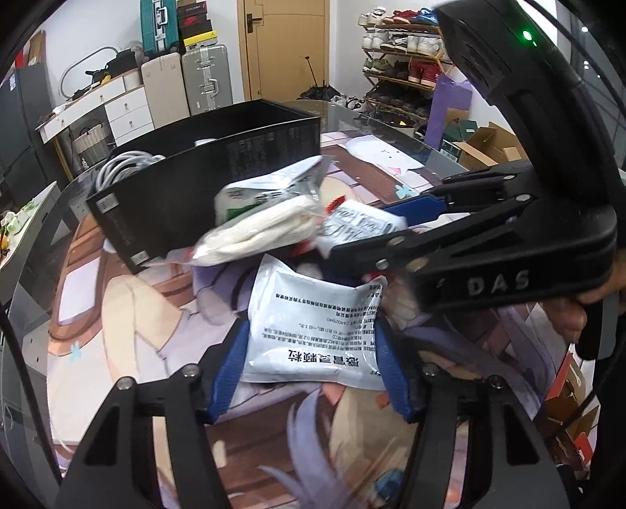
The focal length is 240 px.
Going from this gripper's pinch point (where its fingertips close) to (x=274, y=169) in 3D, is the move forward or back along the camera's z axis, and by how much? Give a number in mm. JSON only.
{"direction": "forward", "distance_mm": 38}

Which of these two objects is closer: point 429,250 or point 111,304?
point 429,250

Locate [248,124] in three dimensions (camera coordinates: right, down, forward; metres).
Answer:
(-0.072, -0.155, 0.237)

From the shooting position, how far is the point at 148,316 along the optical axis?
0.13 meters

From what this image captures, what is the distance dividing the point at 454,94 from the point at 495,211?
1.44 metres

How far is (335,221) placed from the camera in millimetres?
152

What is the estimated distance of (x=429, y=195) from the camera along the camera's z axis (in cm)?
14.4

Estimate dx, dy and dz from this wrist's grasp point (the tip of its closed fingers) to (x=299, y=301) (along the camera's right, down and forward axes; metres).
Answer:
(-0.006, -0.014, -0.009)

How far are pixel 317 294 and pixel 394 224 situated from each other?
72 millimetres

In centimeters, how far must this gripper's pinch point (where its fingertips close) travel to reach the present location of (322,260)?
4.5

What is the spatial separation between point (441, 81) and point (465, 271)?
149.7 cm

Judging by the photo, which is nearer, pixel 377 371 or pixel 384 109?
pixel 377 371

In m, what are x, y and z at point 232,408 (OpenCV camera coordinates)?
(-0.040, 0.074, 0.099)

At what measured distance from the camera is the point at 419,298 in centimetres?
7.7

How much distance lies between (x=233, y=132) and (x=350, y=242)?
0.20 meters

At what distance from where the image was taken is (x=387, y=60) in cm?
125.7

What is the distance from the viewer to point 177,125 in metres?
0.19

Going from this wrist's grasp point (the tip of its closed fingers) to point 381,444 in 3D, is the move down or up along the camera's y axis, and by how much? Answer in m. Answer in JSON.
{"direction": "down", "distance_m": 0.053}

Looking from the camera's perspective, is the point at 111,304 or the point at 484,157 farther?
the point at 484,157

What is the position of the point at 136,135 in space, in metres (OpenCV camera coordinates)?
(-1.355, -0.965, 1.298)

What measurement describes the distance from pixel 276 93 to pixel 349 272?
101.42 inches

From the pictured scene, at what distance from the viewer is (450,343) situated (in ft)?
0.39

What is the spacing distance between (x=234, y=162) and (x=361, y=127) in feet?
1.02

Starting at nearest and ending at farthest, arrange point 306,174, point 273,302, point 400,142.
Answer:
point 273,302 → point 306,174 → point 400,142

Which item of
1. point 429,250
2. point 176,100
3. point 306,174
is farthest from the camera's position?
point 176,100

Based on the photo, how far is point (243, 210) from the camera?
0.442 ft

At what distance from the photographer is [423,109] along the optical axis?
1.20m
